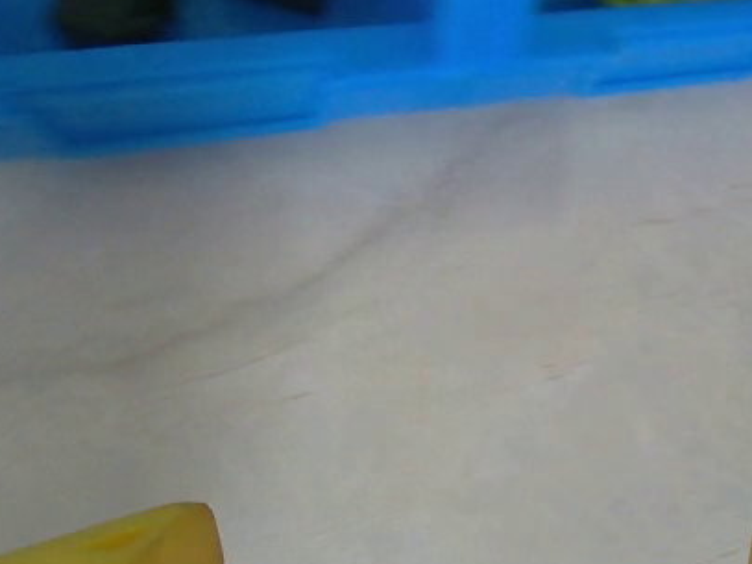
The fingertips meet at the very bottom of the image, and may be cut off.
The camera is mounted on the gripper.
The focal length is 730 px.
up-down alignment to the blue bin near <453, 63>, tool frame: 3.7cm up
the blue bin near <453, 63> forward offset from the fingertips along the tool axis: 12.8cm
